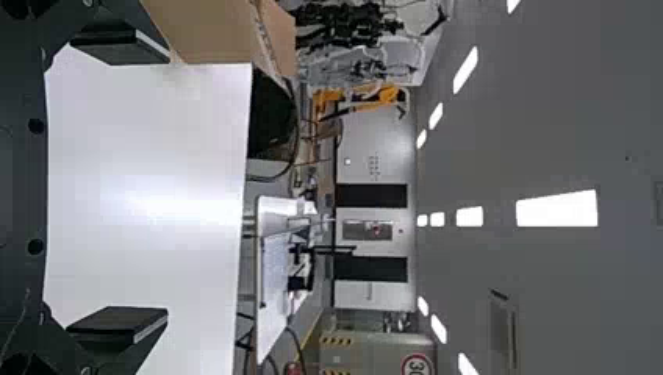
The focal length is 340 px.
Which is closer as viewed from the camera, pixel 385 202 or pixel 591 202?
pixel 591 202

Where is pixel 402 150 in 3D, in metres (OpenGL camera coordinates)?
(1.924, 0.967, -9.220)

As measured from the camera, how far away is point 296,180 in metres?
5.109

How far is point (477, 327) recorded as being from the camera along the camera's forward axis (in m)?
4.802

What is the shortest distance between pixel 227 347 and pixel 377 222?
8.863 m

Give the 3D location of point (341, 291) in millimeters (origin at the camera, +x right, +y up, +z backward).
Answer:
(272, -2936, -9422)

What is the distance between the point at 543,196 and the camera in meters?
3.182

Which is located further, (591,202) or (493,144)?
(493,144)

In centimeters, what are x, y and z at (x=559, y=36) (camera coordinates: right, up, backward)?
(201.8, 133.2, -297.7)

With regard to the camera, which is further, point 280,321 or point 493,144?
point 493,144

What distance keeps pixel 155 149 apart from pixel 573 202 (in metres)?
3.068

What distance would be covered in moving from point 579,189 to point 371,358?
6348 mm

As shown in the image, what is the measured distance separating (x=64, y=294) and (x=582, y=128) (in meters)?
3.247

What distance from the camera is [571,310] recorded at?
2.674m

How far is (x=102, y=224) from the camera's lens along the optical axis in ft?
1.169

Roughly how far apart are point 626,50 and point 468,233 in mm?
3601

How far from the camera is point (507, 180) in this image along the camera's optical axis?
13.119 feet

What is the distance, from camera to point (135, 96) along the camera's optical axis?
0.406 meters

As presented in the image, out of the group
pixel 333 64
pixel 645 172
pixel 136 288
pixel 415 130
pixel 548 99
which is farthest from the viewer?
pixel 415 130

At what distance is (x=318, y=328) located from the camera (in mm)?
8450

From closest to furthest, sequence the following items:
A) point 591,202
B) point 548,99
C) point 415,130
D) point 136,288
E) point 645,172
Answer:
point 136,288 → point 645,172 → point 591,202 → point 548,99 → point 415,130

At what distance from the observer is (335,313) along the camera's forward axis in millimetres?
9421

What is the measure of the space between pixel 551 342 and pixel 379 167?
6584mm
